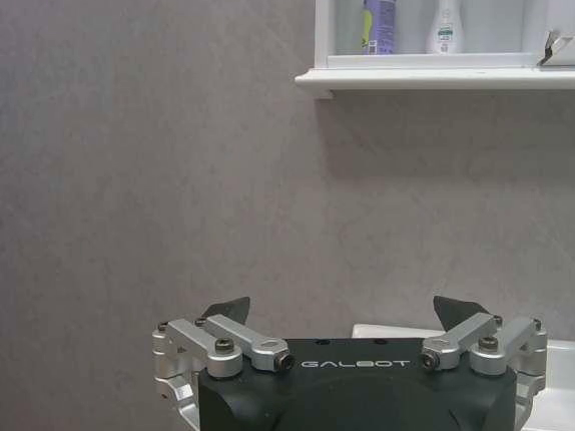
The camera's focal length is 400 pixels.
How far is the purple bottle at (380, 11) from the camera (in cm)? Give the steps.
True size ≈ 4.2 cm
Edges: (364, 11), (395, 12)
Size in pixels = √((395 - 364)² + (12 - 11)²) = 31 px
Depth = focal length × true size / size in pixels = 400 × 4.2 / 31 = 54.2 cm
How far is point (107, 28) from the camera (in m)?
0.671
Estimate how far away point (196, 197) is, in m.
0.689
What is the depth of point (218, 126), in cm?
66.3
